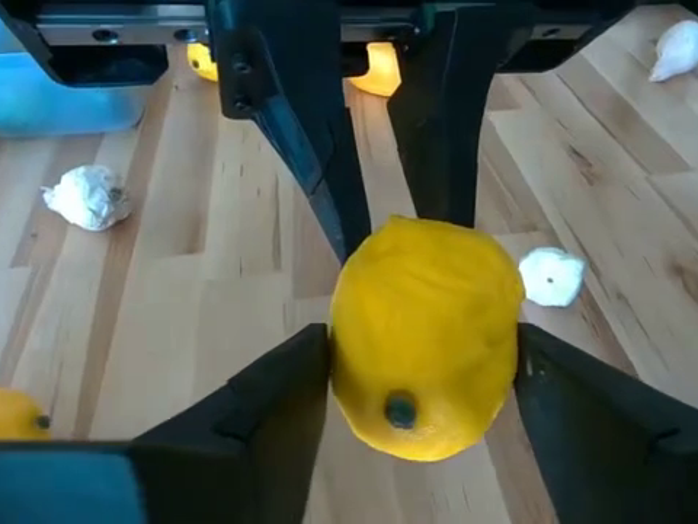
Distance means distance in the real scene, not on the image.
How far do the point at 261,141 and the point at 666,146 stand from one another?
1.050 feet

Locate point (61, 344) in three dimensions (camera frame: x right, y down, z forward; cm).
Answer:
(-15.0, 4.3, 25.6)

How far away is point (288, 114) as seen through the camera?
0.413ft

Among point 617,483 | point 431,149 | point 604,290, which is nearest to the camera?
point 617,483

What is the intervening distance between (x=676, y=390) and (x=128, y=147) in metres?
0.40

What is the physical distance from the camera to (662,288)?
0.859 feet

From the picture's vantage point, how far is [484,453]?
206mm

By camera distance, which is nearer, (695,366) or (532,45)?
(532,45)

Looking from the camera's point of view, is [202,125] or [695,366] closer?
[695,366]

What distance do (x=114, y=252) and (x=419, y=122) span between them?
0.23 meters

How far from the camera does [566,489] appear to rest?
7.7cm

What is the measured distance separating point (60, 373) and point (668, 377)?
306 mm

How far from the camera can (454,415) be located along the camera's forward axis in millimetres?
89

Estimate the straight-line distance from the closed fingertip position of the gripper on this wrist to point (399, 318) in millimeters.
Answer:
22

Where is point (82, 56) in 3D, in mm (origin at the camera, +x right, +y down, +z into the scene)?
(-81, -63, 150)

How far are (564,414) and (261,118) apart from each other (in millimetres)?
128

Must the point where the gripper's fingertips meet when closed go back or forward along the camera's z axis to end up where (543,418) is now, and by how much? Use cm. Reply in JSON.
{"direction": "back", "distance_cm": 2.3}

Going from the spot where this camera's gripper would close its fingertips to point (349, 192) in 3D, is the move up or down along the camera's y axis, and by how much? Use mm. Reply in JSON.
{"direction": "up", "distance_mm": 39}

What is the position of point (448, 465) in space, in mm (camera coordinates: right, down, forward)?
(44, 90, 204)

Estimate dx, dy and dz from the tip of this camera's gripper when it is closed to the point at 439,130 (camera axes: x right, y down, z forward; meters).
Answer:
(0.008, -0.058, 0.025)

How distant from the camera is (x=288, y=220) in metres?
0.31

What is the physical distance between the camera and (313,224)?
309mm

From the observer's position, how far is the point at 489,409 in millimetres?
93

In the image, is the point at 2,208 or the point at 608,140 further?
the point at 608,140

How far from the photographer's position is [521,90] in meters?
0.41

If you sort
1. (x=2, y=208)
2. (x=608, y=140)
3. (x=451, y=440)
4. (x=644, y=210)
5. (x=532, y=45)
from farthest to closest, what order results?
(x=608, y=140)
(x=2, y=208)
(x=644, y=210)
(x=532, y=45)
(x=451, y=440)

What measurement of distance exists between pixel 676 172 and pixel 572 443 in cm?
34.4
